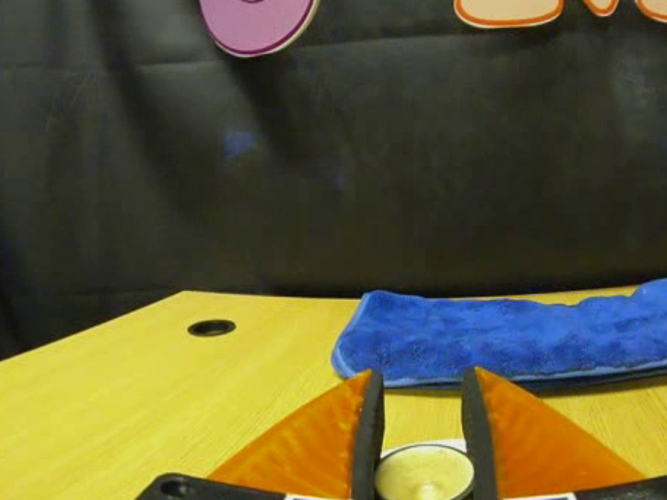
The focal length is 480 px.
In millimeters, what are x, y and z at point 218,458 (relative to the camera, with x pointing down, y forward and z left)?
(145, 255, 75)

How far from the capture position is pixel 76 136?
1.908 ft

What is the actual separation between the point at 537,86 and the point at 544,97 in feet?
0.048

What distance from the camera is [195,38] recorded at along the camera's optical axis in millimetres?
544

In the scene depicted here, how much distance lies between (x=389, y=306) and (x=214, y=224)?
28.6cm

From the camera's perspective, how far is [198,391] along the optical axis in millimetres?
350

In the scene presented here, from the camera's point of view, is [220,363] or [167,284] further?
[167,284]

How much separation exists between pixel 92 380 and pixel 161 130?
387mm

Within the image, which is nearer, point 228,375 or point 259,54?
point 228,375

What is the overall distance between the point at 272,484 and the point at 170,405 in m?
0.268

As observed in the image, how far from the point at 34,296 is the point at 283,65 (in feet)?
1.701

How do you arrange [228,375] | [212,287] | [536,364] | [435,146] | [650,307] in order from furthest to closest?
[212,287] > [435,146] > [228,375] > [650,307] > [536,364]

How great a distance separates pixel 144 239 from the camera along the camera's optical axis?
636 millimetres

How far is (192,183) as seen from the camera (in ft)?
1.959

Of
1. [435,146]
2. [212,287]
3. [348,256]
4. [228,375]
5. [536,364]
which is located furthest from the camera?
[212,287]

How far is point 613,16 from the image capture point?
36.9 cm

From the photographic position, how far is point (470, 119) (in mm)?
459

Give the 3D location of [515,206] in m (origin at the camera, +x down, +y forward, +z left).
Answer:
(-0.050, 0.473, -0.195)

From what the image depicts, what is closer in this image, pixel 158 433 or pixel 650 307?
pixel 158 433

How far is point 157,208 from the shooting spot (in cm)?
62.3

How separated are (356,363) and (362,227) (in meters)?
0.233

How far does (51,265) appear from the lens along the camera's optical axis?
1.961 feet

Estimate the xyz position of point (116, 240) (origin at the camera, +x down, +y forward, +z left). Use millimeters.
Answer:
(-4, 629, 316)
